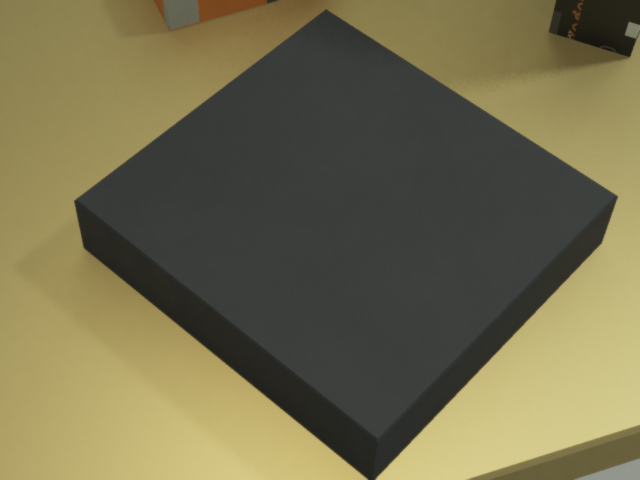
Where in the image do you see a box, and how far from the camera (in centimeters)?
(346, 235), 48.8 centimeters

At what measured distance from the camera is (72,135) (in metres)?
0.557

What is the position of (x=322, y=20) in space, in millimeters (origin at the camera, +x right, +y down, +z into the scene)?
(1, -96, 557)

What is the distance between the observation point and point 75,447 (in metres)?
0.467

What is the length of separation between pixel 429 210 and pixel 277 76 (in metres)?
0.093

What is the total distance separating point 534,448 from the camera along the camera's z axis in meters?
0.472

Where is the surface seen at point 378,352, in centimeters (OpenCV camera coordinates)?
(2.1, 4.0, 45.7)

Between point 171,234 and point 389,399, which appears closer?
point 389,399

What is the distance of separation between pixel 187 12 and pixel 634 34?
0.206m

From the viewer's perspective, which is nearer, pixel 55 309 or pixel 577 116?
pixel 55 309

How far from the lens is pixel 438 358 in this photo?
1.496 ft

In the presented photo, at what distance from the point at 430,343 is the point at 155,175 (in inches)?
5.10

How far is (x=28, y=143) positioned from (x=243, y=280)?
13.9 centimetres

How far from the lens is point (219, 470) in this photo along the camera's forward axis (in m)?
0.463

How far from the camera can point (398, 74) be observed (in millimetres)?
539

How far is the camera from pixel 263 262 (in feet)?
1.572

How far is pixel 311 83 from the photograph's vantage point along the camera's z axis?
21.05 inches

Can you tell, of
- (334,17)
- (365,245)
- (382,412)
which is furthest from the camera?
(334,17)
